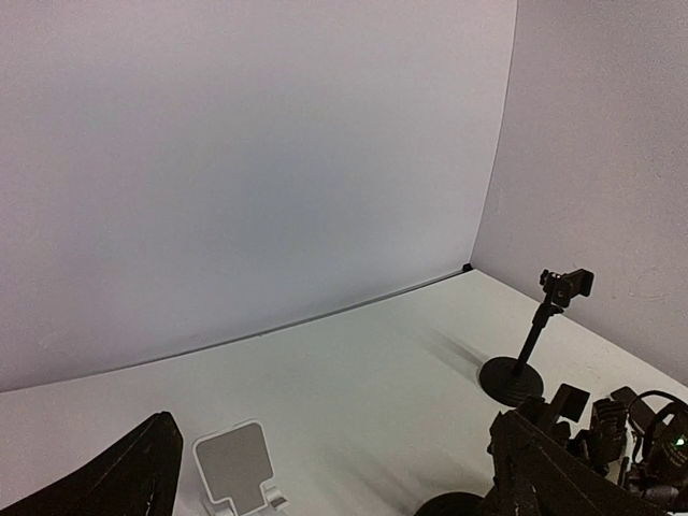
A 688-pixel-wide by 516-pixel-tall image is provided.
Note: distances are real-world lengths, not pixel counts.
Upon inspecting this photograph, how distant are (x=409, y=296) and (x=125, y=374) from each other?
56.8 cm

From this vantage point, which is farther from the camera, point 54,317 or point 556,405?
point 54,317

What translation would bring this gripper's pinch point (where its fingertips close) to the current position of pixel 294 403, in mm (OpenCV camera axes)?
(-53, 150, 363)

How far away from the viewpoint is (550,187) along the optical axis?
0.770 meters

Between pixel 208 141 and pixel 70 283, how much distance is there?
264 mm

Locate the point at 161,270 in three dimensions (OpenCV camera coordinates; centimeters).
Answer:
(-24.0, 2.7, 47.1)

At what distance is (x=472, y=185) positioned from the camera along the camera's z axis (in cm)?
85.8

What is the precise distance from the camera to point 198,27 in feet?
1.223

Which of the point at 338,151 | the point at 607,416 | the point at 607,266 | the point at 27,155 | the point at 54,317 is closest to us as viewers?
the point at 607,416

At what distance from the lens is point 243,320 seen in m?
0.592

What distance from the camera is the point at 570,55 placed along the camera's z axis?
0.653 meters

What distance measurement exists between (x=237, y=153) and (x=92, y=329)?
32.3cm

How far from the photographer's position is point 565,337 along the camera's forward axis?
2.168 feet

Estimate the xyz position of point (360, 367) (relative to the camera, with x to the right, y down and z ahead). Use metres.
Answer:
(0.041, 0.177, 0.541)

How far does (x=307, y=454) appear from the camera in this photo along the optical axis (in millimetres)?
383

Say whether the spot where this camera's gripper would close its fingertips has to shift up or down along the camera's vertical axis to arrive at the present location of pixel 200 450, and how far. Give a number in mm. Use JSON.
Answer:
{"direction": "down", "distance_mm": 105}

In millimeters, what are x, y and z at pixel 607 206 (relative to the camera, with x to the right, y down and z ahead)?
(618, -100, 661)

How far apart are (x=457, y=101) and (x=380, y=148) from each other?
9.50 inches

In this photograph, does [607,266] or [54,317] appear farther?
[607,266]

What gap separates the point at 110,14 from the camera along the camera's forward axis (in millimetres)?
303

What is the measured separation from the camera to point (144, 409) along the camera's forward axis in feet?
1.311

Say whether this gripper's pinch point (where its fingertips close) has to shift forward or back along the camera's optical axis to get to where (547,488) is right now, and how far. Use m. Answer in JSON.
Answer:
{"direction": "back", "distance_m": 0.033}

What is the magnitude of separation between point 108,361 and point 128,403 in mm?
97

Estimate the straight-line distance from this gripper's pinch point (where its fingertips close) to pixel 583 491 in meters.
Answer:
0.066

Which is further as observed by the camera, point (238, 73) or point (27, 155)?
point (238, 73)

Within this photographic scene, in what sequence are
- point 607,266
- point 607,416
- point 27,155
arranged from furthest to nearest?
point 607,266 > point 27,155 > point 607,416

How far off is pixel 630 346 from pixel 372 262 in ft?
2.142
